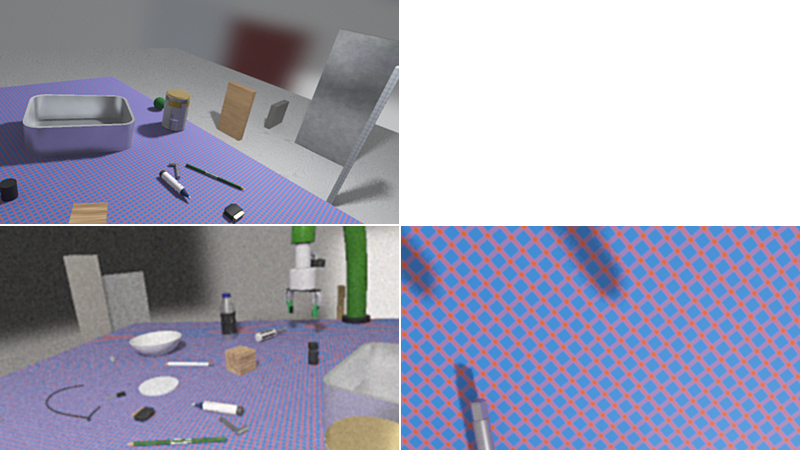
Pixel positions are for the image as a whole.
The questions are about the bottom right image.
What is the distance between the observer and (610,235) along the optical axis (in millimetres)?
194

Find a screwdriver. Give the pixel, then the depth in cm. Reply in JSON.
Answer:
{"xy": [483, 437], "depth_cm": 19.1}

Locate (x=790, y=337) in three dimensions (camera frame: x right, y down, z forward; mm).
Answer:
(104, 0, 206)

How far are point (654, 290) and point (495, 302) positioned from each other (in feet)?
0.28

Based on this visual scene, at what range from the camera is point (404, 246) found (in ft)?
0.63

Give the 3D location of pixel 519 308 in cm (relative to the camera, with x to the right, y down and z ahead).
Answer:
(-4.4, -1.6, 19.9)

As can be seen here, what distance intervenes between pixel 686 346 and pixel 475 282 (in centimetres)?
12.0

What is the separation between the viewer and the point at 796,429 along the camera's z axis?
0.21 meters

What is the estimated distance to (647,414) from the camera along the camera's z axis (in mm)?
211

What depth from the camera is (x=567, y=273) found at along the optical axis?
0.20 metres

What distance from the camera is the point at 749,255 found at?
0.20 metres

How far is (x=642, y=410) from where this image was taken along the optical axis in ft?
0.69

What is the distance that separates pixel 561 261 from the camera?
196 millimetres
